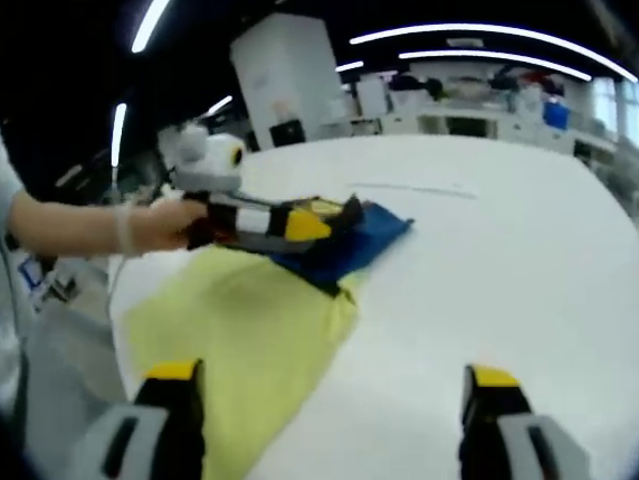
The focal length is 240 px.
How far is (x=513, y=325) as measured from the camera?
5.84 inches

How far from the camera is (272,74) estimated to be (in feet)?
7.879

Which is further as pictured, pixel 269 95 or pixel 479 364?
pixel 269 95

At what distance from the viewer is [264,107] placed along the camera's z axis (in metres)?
2.742

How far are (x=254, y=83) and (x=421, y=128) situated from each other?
7.348ft

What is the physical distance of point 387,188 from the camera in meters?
0.461

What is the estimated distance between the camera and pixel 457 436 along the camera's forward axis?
0.095 meters

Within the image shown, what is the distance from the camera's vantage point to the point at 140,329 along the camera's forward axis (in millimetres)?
273

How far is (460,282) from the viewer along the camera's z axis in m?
0.212

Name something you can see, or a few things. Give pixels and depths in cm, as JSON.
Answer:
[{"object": "strip", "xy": [408, 188], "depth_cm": 43.8}, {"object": "yellow-green template", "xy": [240, 325], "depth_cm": 24.1}, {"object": "blue garment", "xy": [369, 235], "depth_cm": 31.5}, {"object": "white table", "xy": [520, 269], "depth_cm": 19.5}]

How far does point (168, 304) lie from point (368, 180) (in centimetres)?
47.6

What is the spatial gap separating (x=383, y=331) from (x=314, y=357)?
0.066 m

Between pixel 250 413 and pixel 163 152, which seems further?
pixel 163 152

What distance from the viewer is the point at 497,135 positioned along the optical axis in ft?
4.935

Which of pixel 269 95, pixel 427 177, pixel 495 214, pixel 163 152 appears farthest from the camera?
pixel 163 152

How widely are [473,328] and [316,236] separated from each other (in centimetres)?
17.9

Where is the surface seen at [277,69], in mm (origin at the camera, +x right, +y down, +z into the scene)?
(-543, -2133, 2332)

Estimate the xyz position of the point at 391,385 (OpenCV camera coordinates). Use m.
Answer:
(0.055, 0.111, 0.148)
